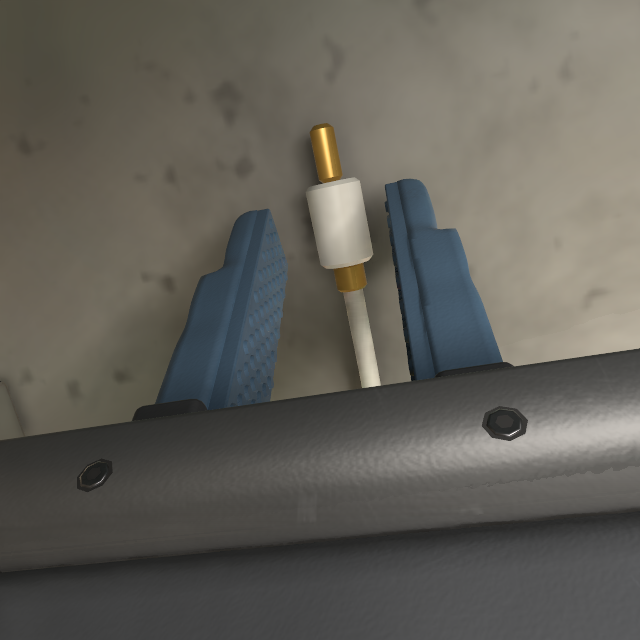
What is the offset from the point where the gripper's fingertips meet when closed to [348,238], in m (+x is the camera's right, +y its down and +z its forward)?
(0.004, 0.003, -0.001)

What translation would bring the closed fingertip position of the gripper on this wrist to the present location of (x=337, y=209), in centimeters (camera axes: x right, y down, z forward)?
(0.1, -0.4, -0.3)

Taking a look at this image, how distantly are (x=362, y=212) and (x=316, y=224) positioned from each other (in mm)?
14

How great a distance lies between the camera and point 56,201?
0.17 metres

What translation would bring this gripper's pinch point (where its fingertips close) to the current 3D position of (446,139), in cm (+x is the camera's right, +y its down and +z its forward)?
(3.3, -2.6, 0.4)

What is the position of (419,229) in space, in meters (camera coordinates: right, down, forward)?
(0.022, -0.020, 0.118)

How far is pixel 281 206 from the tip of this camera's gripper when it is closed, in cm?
2.3

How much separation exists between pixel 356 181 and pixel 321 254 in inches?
0.90

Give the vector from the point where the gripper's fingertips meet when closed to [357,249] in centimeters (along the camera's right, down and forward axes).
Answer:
(0.7, 0.6, 0.0)

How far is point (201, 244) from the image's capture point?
0.560ft

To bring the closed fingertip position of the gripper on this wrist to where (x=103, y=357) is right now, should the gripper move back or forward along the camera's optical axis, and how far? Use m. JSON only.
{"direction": "forward", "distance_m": 0.035}

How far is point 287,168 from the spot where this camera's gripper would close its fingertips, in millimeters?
27

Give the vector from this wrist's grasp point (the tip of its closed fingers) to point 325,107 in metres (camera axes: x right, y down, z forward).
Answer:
(-0.002, -0.036, 0.006)

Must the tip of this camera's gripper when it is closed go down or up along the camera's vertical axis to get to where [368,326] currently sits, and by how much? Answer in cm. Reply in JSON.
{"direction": "down", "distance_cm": 2.8}

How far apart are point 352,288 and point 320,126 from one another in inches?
1.82

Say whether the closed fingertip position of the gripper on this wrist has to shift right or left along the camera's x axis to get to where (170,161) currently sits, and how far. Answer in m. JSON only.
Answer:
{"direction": "left", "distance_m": 0.051}

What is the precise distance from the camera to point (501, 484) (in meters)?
0.05

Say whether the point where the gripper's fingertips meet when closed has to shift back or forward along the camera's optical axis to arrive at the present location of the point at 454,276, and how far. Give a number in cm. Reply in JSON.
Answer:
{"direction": "back", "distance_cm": 4.8}

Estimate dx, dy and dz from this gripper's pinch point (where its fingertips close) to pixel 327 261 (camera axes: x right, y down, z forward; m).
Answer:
(-0.002, 0.010, 0.003)

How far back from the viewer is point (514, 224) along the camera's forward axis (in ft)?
0.52
